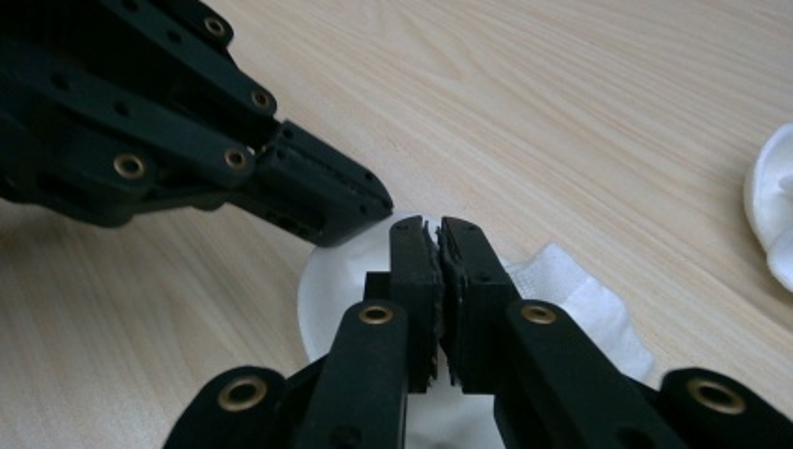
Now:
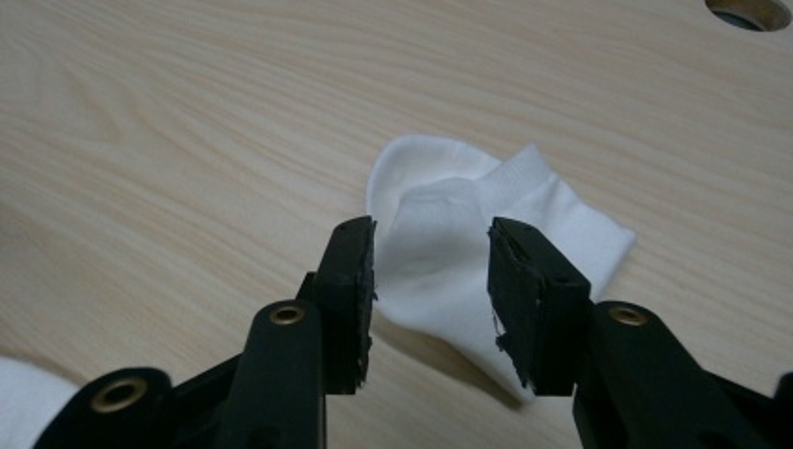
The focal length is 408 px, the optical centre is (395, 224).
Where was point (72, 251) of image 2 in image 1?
[437, 161]
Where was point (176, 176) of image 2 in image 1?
[520, 120]
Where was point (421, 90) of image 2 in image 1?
[750, 94]
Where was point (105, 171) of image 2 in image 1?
[453, 101]
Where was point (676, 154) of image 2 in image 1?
out of view
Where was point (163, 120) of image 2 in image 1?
[498, 70]
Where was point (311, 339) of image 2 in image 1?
on the gripper
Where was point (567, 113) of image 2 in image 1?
out of view
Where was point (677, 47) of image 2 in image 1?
out of view
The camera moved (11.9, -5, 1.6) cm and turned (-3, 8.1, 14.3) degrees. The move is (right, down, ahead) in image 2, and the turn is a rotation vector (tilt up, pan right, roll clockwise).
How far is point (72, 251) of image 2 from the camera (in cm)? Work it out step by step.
Same point in image 1: (437, 161)
Lens distortion: small
With the camera's turn undone = (437, 161) rotated by (3, -8.1, -14.3) degrees = (360, 138)
Disparity in x = 360 − 72 = 288 px
Pixels from centre = 360 − 395 = -35 px
Depth = (focal length × move right − pixels from centre × move ahead) / disparity = (408 × 11.9 − (-35) × 1.6) / 288 = (4855.2 − (-56)) / 288 = 4911.2 / 288 = 17.1 cm
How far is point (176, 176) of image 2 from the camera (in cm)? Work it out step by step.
Same point in image 1: (520, 120)
Lens distortion: small
With the camera's turn undone = (520, 120) rotated by (3, -8.1, -14.3) degrees = (430, 80)
Disparity in x = 430 − 176 = 254 px
Pixels from centre = 430 − 395 = 35 px
Depth = (focal length × move right − pixels from centre × move ahead) / disparity = (408 × 11.9 − 35 × 1.6) / 254 = (4855.2 − 56) / 254 = 4799.2 / 254 = 18.9 cm
